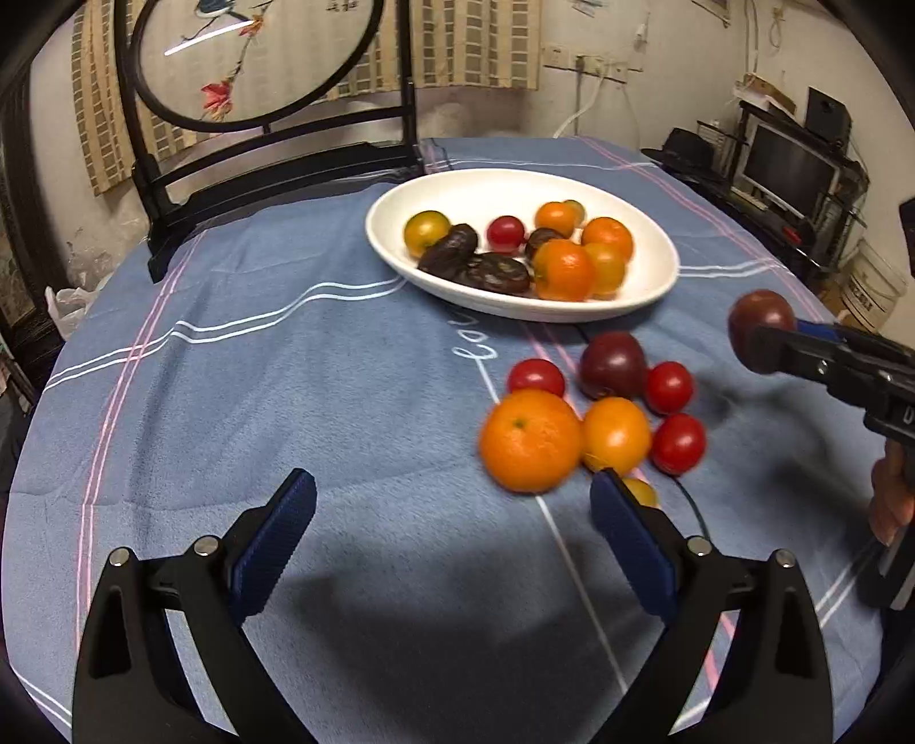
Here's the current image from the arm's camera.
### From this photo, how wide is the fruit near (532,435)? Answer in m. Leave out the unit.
0.043

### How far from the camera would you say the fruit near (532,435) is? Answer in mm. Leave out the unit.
132

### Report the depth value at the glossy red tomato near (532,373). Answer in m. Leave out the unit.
0.164

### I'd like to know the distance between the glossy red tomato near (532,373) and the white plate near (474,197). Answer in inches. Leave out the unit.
9.6

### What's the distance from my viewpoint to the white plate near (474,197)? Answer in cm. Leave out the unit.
32.7

